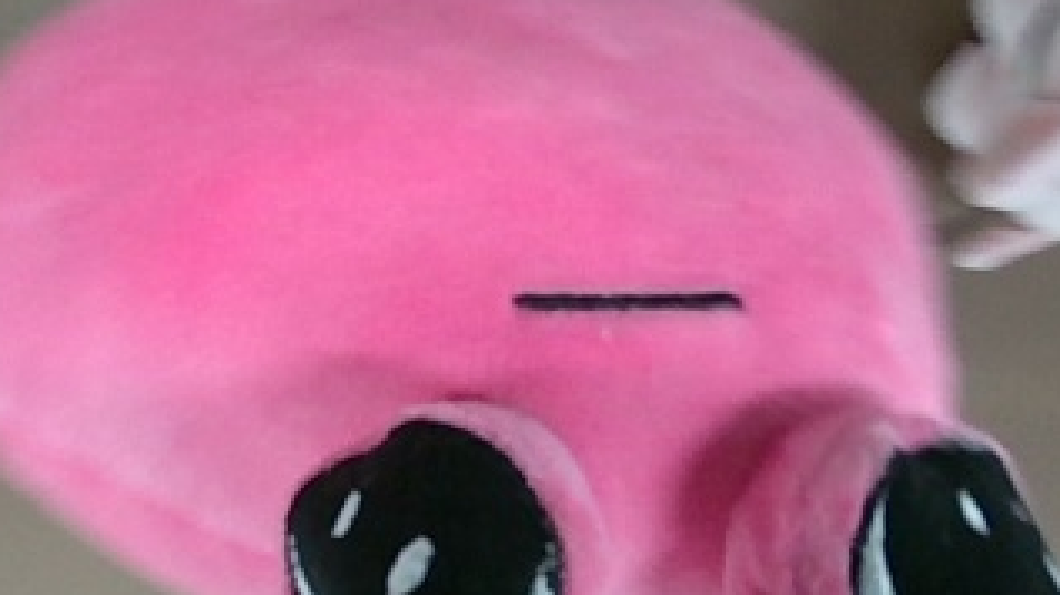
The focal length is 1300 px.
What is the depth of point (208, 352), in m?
0.19
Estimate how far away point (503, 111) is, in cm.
19.4
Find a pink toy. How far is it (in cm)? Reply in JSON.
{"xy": [453, 299], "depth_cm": 18.2}
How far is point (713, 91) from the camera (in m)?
0.21
